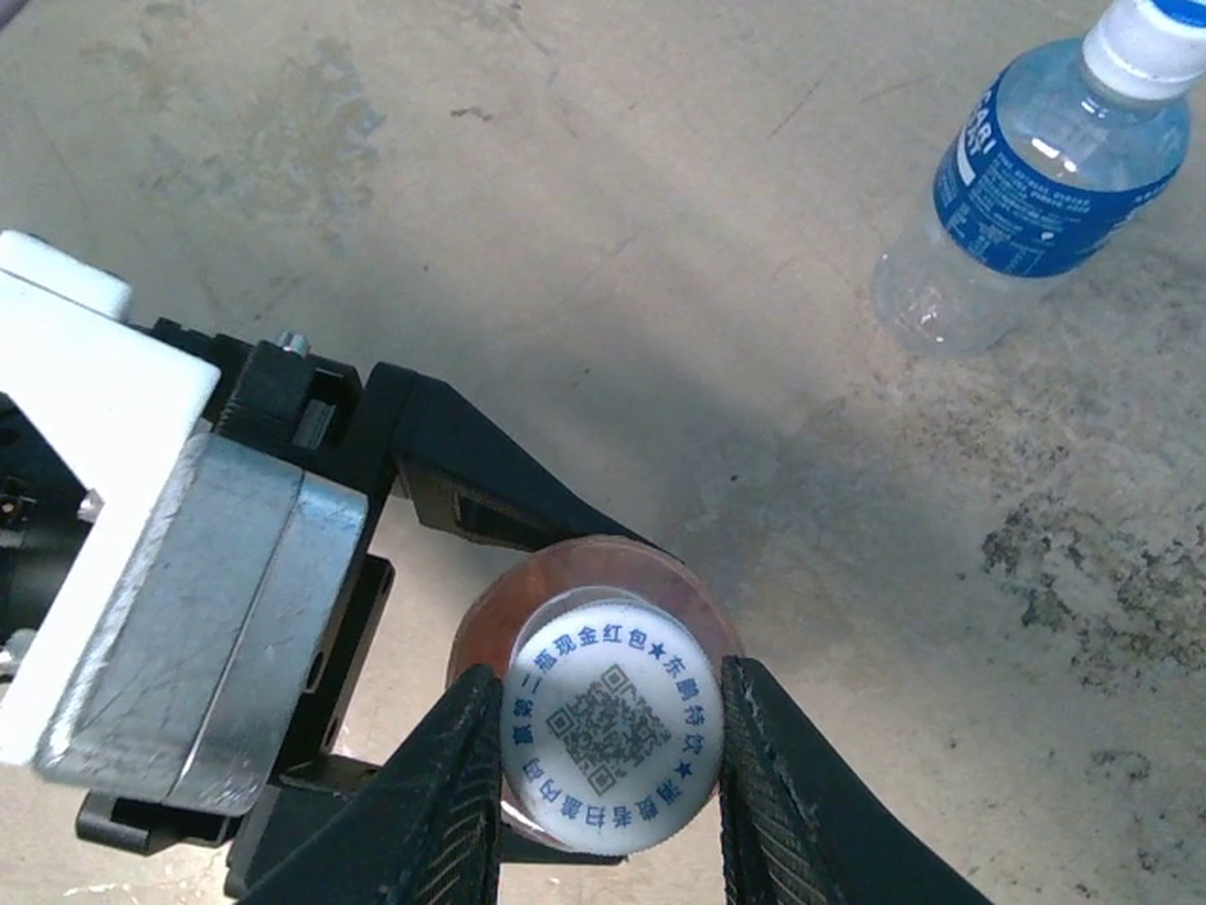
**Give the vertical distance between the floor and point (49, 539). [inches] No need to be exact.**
approx. 7 in

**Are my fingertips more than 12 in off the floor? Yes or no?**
no

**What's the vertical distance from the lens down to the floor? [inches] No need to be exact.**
approx. 12 in

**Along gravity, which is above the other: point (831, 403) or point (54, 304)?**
point (54, 304)

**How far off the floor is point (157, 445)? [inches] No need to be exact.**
approx. 9 in

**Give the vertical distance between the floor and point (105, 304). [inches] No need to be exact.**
approx. 9 in

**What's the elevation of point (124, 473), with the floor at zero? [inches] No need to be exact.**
approx. 9 in

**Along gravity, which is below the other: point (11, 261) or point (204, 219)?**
point (204, 219)

